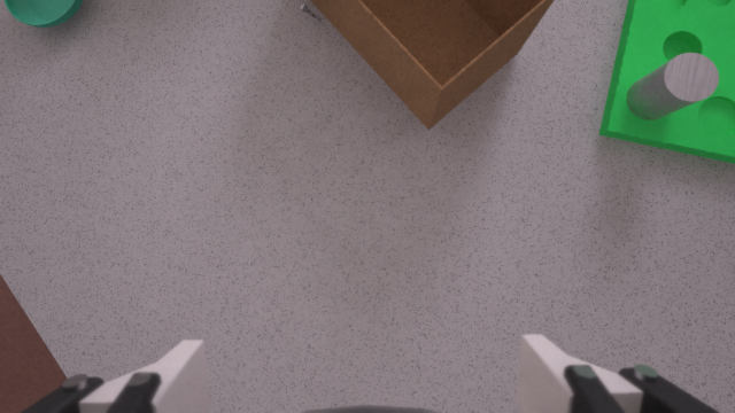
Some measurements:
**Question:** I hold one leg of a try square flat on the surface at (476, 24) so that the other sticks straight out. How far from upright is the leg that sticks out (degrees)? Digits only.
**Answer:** 1

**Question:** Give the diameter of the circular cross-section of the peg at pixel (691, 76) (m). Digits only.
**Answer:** 0.036

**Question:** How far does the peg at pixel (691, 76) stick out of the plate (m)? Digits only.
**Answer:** 0.039

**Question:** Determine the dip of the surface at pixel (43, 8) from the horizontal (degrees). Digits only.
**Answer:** 0

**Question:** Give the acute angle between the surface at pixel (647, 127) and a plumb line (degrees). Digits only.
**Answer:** 90

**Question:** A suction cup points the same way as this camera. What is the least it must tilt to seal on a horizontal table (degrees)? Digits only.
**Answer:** 7

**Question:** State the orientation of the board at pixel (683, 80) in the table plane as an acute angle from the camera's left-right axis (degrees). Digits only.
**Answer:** 76

